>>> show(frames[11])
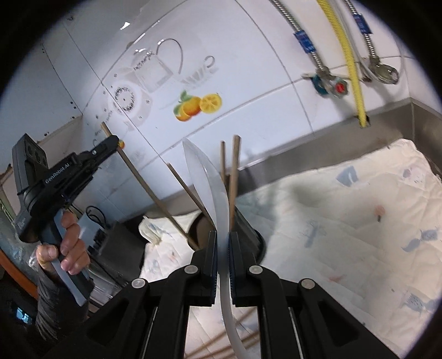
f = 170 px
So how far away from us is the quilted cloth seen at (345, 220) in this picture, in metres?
0.238 m.

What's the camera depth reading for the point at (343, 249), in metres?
0.208 m.

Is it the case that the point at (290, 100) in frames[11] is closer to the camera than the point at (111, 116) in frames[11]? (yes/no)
Yes.

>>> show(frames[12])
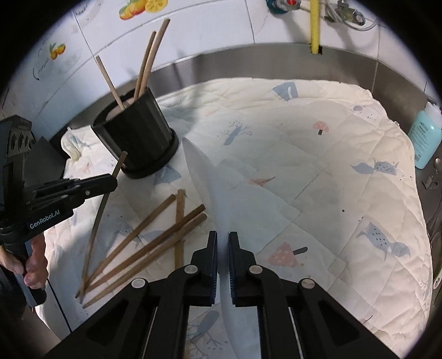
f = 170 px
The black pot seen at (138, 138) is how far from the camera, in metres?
0.199 m.

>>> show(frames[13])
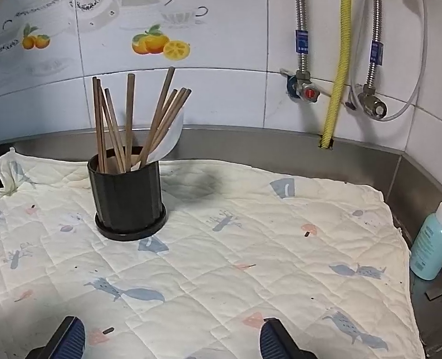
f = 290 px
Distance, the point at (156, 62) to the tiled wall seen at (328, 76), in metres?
0.307 m.

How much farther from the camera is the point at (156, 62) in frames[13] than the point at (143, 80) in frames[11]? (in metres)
0.203 m.

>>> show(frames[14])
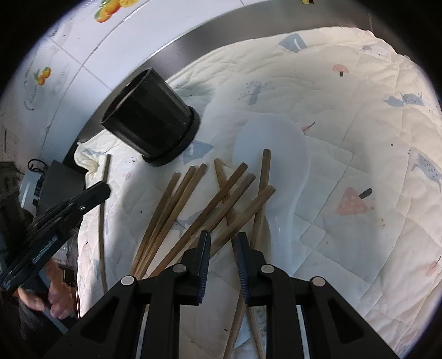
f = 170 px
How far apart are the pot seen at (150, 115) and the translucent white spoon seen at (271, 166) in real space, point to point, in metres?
0.148 m.

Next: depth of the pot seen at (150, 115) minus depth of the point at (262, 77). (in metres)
-0.038 m.

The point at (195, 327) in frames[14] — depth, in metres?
0.125 m.

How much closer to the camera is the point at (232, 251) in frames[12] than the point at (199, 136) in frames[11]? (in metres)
0.242 m.

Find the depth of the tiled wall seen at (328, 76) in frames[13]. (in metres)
0.478 m.

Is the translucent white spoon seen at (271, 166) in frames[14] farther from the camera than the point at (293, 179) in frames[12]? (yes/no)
No.

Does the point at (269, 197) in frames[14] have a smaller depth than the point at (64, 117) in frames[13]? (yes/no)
Yes.

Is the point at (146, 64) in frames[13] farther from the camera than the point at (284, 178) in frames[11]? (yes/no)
Yes.

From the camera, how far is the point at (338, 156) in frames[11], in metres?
0.288 m.

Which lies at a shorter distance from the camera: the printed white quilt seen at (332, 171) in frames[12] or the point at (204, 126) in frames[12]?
The printed white quilt seen at (332, 171) in frames[12].

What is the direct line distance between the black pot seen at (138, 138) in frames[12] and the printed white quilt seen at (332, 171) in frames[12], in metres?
0.252 m.

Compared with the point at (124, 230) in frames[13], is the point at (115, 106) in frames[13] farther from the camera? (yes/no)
Yes.

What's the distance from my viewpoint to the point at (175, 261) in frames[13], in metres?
0.362 m.

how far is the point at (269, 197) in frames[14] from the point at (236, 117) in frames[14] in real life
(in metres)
0.126 m.

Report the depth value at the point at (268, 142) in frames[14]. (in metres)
0.152 m.

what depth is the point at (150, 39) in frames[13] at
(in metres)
0.448 m.

